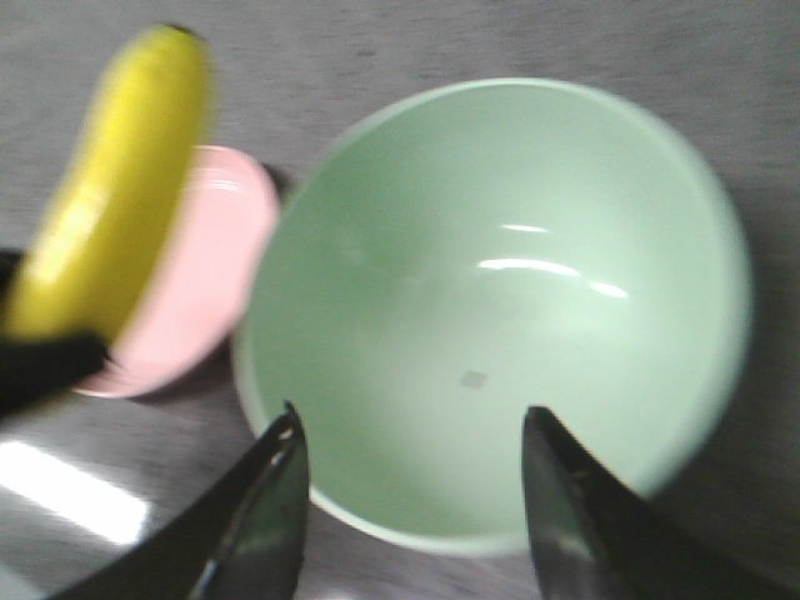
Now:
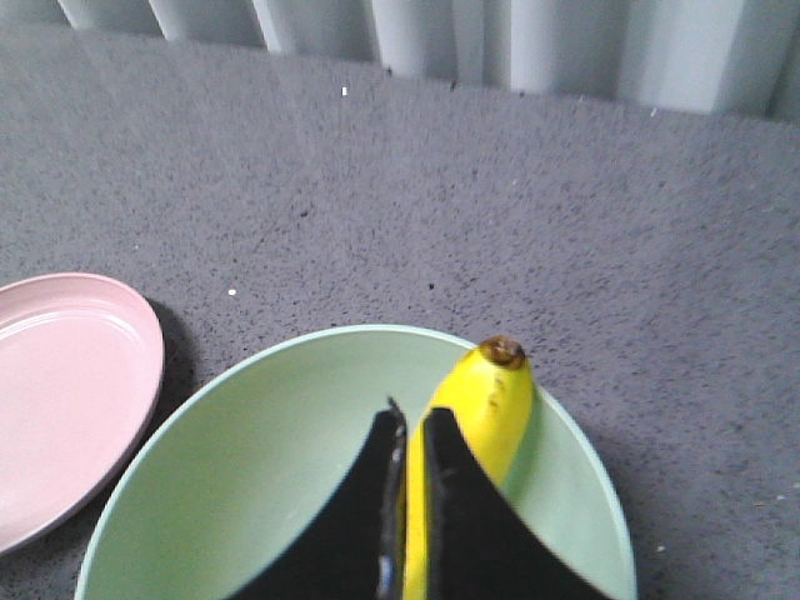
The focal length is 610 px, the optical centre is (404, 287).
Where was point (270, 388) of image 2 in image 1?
[353, 176]
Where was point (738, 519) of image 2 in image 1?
out of view
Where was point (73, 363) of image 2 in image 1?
[196, 225]
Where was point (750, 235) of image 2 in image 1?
out of view
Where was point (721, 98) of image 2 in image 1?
out of view
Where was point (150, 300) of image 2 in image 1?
[246, 163]
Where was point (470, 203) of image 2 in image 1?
out of view
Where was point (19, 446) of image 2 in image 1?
[172, 296]
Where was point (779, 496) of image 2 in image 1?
out of view
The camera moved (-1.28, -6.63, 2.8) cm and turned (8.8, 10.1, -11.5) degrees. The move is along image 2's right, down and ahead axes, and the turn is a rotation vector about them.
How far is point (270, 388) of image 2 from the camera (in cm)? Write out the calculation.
In image 1: (353, 176)
Lens distortion: small
Without the rotation = (353, 176) rotated by (-8.8, -10.1, 11.5) degrees = (259, 250)
Disparity in y = 250 - 388 = -138 px
Pixels from centre = 250 - 287 = -37 px
Depth = (focal length * move down - pixels from centre * move ahead) / disparity = (610 * (-6.63) - (-37) * 2.8) / (-138) = (-4044.3 - (-103.6)) / (-138) = -3940.7 / (-138) = 28.6 cm
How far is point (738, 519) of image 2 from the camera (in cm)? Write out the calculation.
In image 1: out of view, so can't triangulate
Depth by eye ~ 29.7 cm
